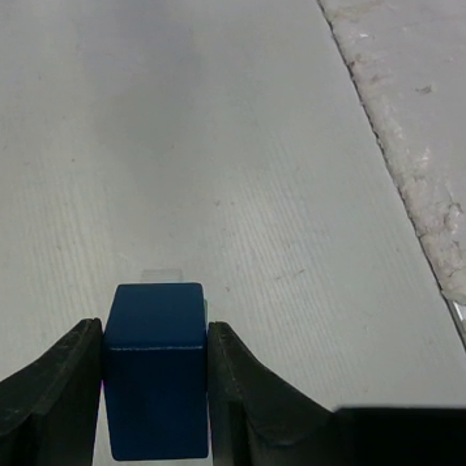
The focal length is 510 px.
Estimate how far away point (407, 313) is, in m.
0.299
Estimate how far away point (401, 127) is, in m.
0.333
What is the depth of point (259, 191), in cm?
32.7
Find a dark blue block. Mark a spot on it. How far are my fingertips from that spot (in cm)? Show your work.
Where the fingertips would meet: at (149, 361), depth: about 14.8 cm
Dark blue block: at (157, 377), depth: about 14.1 cm
Forward = object depth - fingertip depth = 14.1 - 14.8 = -0.7 cm
Right of the fingertips: about 0.2 cm
Down from the fingertips: about 0.4 cm
Distance = sqrt(forward^2 + right^2 + down^2) = sqrt((-0.7)^2 + 0.2^2 + 0.4^2) = 0.8 cm
